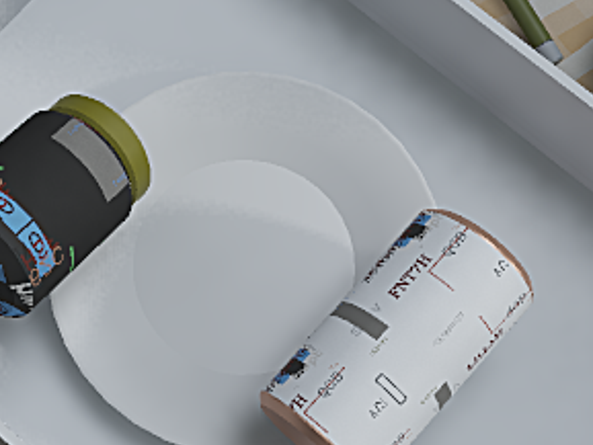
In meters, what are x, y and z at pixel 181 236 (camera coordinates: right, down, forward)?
(-0.059, 0.007, 0.657)

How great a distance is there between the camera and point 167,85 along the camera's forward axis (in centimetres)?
68.3

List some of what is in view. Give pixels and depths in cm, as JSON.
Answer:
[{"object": "can", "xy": [399, 347], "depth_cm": 56.5}, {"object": "jar", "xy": [35, 206], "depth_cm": 55.3}]

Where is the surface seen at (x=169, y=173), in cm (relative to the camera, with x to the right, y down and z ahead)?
(-6.6, -2.6, 66.3)

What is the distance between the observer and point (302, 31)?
697 mm

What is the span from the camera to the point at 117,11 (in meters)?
0.69

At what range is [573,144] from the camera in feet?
2.17

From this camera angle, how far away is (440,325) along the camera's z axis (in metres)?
0.57

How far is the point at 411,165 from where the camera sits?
0.66 metres

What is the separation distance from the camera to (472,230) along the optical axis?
1.908ft

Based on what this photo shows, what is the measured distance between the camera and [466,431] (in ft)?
2.12
